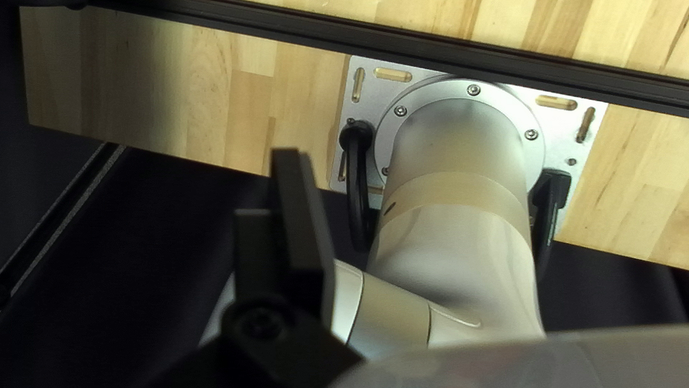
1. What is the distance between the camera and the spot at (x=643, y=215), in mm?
Estimated at 629 millimetres.
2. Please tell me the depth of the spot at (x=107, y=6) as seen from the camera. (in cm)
Close to 57.5 centimetres.
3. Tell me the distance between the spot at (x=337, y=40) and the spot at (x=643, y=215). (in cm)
I'd say 27.1 centimetres.
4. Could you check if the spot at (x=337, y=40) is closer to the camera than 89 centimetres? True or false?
True
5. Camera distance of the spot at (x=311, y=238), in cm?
It's roughly 11.5 centimetres from the lens.
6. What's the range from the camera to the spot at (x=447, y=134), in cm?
Roughly 51.9 centimetres.
